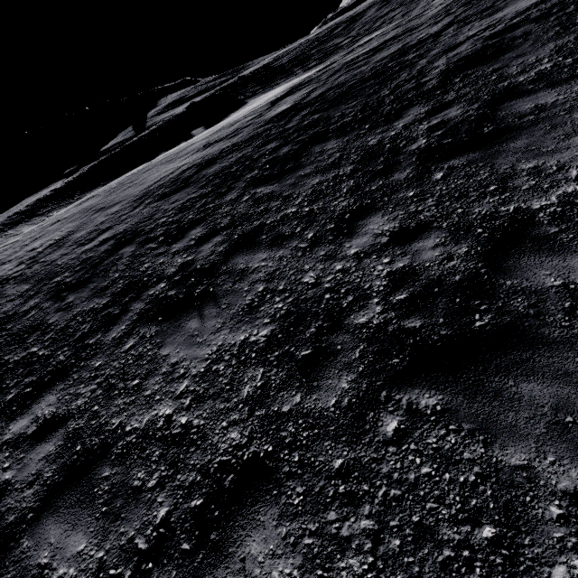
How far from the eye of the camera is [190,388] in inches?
146

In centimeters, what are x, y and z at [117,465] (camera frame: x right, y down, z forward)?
(-196, 202, 331)

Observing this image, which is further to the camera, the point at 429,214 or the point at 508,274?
the point at 429,214

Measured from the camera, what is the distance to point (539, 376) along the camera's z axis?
247cm

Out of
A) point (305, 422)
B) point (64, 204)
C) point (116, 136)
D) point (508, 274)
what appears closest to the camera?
point (305, 422)

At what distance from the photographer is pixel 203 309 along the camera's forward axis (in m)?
4.69

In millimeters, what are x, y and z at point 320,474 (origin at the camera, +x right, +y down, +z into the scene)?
(276, 1644, 2561)

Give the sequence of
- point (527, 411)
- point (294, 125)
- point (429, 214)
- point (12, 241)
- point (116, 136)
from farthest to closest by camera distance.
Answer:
point (116, 136) → point (12, 241) → point (294, 125) → point (429, 214) → point (527, 411)

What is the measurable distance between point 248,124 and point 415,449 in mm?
13047

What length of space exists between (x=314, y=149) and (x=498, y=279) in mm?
5742

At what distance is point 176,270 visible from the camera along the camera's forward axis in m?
5.85

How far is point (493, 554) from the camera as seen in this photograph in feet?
6.27

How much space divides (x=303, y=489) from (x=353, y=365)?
49.0 inches

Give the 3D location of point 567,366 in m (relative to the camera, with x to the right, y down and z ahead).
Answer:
(2.36, 0.65, 2.45)

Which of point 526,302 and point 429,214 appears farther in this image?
point 429,214

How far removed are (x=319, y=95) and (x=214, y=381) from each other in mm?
11177

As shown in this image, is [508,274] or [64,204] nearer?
[508,274]

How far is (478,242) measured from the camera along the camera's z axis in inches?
142

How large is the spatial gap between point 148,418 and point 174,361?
786mm

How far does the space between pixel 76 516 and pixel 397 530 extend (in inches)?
128

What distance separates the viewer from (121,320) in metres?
5.35

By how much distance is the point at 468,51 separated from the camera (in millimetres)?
7836

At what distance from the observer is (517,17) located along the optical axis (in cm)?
804
